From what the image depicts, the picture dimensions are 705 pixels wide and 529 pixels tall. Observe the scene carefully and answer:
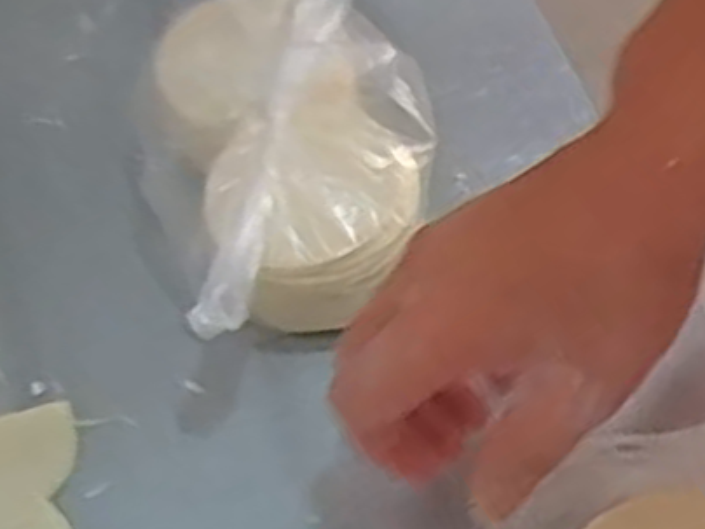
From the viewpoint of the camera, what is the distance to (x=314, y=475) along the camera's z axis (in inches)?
19.85

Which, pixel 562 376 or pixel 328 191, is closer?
pixel 562 376

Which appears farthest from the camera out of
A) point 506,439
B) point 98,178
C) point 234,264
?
point 98,178

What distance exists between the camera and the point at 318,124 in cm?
56.0

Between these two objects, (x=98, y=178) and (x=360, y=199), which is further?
(x=98, y=178)

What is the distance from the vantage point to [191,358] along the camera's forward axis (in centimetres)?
55.2

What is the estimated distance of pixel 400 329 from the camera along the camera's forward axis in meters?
0.38

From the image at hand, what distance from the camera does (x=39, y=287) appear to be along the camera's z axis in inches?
22.76

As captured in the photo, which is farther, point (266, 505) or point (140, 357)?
point (140, 357)

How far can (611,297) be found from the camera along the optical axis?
34.3 centimetres

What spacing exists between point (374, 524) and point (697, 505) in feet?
0.43

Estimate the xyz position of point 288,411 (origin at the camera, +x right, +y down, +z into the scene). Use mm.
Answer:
(-27, 63, 527)

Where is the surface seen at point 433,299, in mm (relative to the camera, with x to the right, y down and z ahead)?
(26, 11, 376)

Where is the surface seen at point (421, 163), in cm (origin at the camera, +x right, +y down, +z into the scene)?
(3.1, -4.5, 53.0)

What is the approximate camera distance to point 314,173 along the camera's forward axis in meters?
0.52

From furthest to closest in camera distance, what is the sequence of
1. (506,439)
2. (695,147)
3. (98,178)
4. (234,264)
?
(98,178) → (234,264) → (506,439) → (695,147)

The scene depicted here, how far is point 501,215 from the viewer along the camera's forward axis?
0.36 meters

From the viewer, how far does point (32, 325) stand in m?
0.56

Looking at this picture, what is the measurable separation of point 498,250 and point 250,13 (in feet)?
0.89

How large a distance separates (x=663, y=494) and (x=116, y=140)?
33.2cm

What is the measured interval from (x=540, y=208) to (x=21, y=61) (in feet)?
1.30

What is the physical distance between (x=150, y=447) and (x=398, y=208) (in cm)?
14.7

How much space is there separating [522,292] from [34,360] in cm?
27.8
